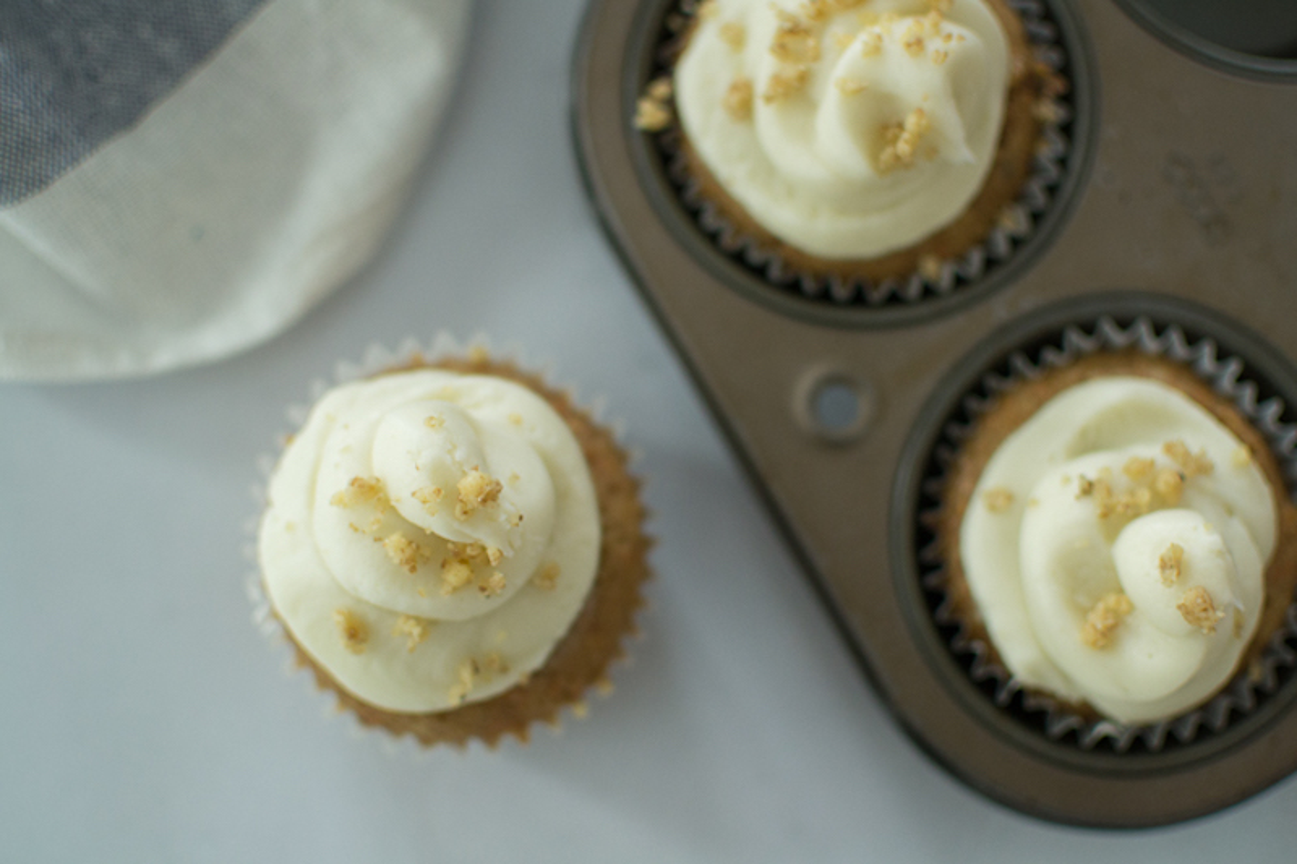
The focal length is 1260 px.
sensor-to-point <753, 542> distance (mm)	245
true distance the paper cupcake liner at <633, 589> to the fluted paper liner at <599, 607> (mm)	11
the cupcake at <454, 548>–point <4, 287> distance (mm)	111
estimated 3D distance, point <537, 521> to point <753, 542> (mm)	69
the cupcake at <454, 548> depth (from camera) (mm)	186
